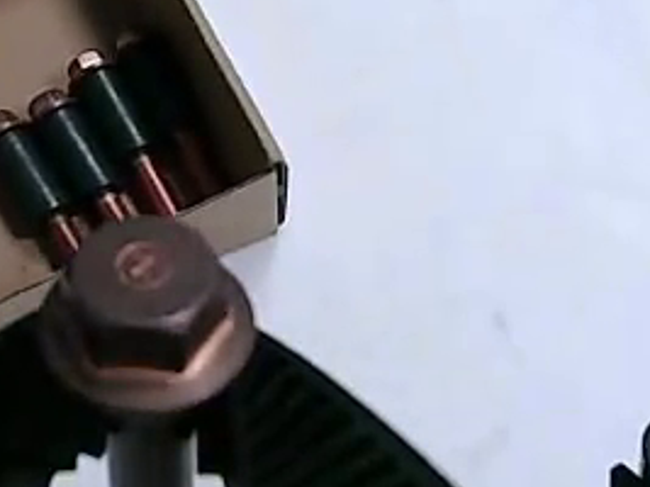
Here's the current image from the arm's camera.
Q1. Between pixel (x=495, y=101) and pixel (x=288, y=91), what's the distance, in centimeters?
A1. 7.4 centimeters

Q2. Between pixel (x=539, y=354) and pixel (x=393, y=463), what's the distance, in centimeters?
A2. 27.1 centimeters

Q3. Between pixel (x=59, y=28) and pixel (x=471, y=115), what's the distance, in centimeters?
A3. 15.7 centimeters

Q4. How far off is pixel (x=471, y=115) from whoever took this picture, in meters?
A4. 0.402 meters

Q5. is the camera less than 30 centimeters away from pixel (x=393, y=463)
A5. Yes

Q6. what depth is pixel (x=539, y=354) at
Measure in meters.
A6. 0.371 meters

